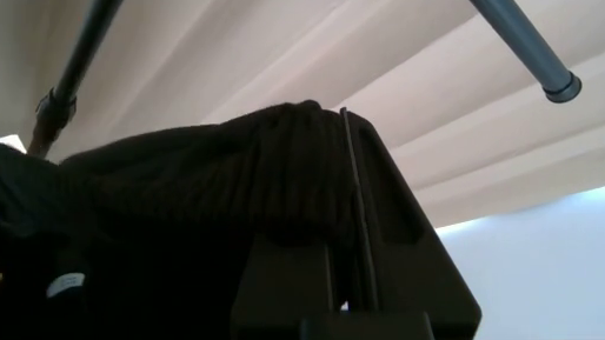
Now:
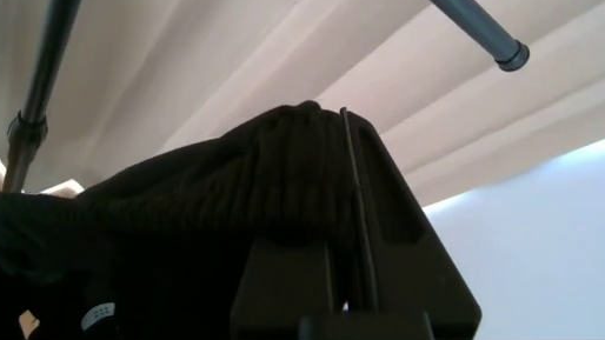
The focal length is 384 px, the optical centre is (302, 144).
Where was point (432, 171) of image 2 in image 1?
[444, 191]
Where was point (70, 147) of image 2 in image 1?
[87, 132]
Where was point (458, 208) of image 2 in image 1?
[467, 234]
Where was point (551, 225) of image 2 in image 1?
[564, 259]
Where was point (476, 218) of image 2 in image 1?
[486, 244]
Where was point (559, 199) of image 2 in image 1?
[575, 233]
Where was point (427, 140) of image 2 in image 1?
[445, 160]
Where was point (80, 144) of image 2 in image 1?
[98, 129]
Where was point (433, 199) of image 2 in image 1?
[443, 222]
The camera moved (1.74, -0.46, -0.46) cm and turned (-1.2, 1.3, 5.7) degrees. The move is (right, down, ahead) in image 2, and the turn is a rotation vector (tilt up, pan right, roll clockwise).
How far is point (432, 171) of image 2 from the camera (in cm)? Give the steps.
Match in image 1: (444, 191)
Lens distortion: small
With the camera's turn undone = (444, 191) rotated by (1.2, -1.3, -5.7) degrees = (437, 169)
Shift in x = 437 - 432 = 5 px, too small to triangulate
Depth by eye ≈ 96.2 cm
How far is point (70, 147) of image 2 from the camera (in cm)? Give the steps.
Match in image 1: (87, 132)
Lens distortion: small
With the camera's turn undone = (87, 132) rotated by (1.2, -1.3, -5.7) degrees = (75, 146)
Shift in x = 75 - 70 = 5 px, too small to triangulate
Depth by eye ≈ 93.2 cm
